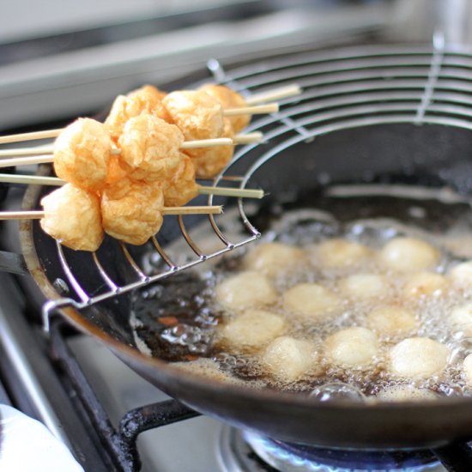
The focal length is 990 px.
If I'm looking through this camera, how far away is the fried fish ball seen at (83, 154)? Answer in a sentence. The fried fish ball seen at (83, 154) sits about 527 mm away.
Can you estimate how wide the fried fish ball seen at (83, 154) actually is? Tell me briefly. Close to 37 mm.
